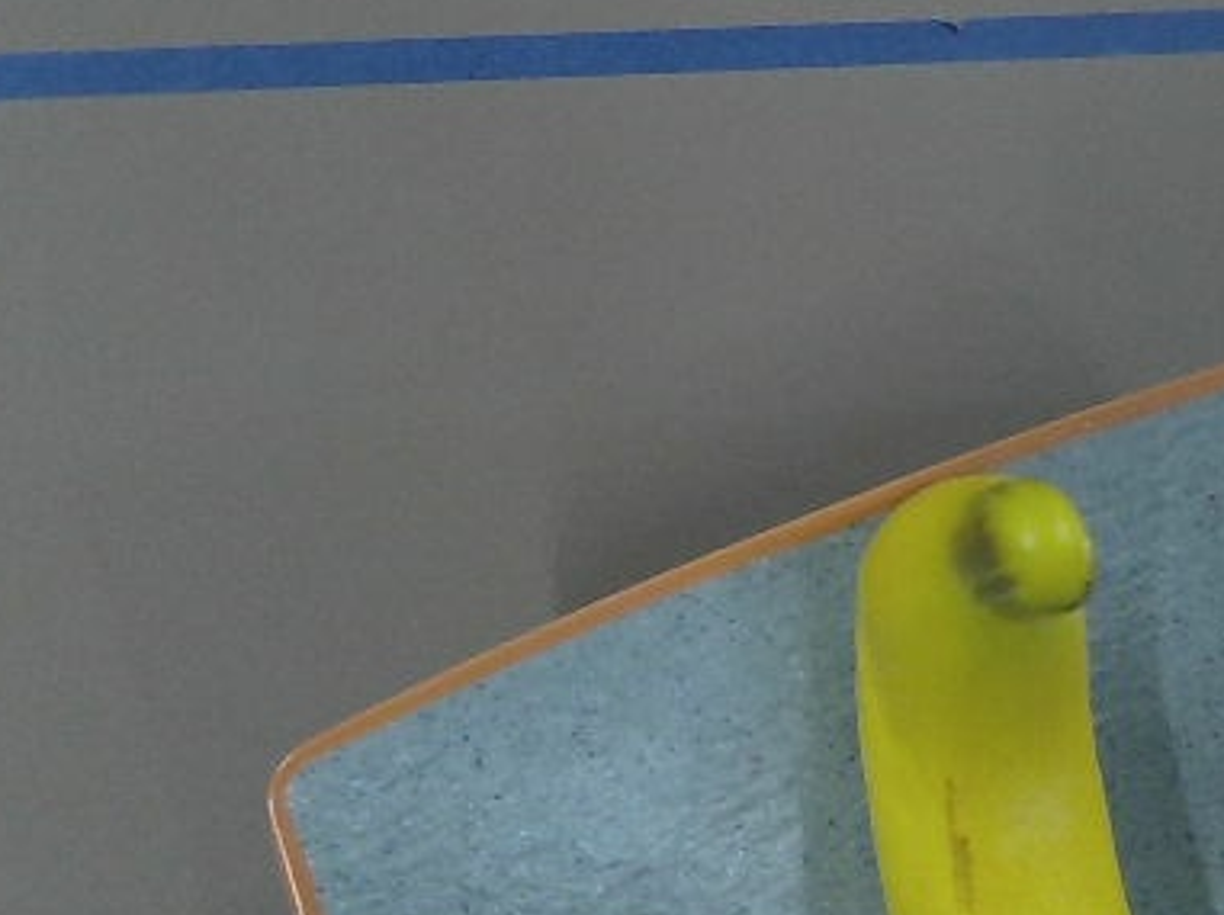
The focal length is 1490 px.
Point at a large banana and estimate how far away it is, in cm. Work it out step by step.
Position in the image: (971, 653)
Edges: (880, 848), (1105, 812)
Apparent size = √((1105 − 880)² + (848 − 812)²) = 228 px
Real size ≈ 3.6 cm
Distance from the camera = focal length × real size / apparent size = 1490 × 3.6 / 228 = 23.5 cm
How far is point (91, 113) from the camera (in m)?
0.32
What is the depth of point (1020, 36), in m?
0.34
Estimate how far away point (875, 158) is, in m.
0.33
